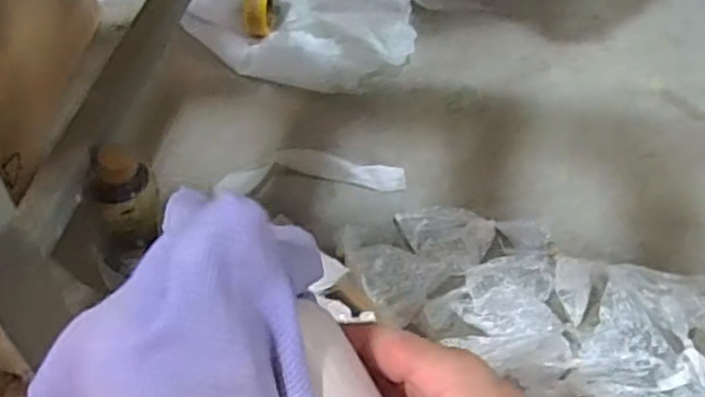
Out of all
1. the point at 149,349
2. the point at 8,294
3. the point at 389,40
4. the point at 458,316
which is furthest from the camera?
the point at 389,40

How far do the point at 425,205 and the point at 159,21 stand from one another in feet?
1.185

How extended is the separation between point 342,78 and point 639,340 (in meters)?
0.476

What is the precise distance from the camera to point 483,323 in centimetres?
72.7

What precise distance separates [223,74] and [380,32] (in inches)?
8.71

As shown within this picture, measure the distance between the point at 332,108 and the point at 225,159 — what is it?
15.9 centimetres

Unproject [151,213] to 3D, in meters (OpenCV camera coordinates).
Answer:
(-0.179, 0.013, 0.631)

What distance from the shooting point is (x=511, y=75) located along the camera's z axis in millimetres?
969

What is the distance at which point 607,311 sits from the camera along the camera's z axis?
708mm

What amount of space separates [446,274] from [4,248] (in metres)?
0.463

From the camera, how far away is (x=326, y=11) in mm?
1011

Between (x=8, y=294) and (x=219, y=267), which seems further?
(x=8, y=294)

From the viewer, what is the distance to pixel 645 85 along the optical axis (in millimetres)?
974

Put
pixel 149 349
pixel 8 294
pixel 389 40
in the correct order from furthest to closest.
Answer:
pixel 389 40
pixel 8 294
pixel 149 349

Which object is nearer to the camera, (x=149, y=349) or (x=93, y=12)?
(x=149, y=349)

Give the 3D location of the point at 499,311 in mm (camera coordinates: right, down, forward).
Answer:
(146, 113, 724)

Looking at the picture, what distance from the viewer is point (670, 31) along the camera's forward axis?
1.017 m

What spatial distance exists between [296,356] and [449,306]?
0.512 meters

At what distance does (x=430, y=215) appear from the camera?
0.814 meters

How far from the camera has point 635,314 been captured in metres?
0.705

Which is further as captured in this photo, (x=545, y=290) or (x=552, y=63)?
(x=552, y=63)

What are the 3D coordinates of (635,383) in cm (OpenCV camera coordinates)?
(26.3, 17.3, 68.6)

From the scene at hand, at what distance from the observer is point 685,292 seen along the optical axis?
29.68 inches
